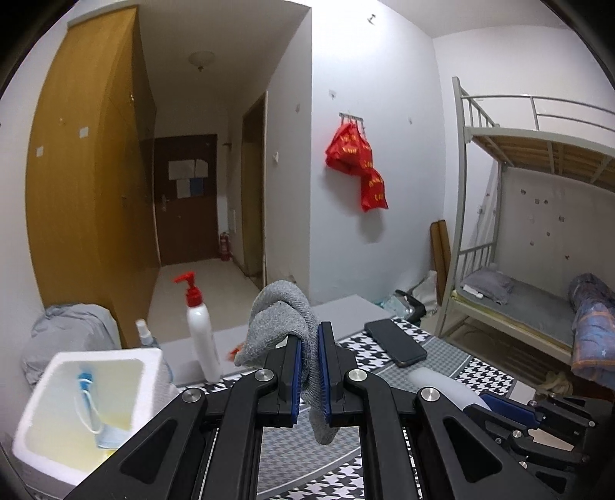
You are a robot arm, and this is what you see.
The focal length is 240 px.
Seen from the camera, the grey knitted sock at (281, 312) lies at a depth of 0.12m.
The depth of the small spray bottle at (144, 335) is 0.32m.
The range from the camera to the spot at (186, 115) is 2.80m.
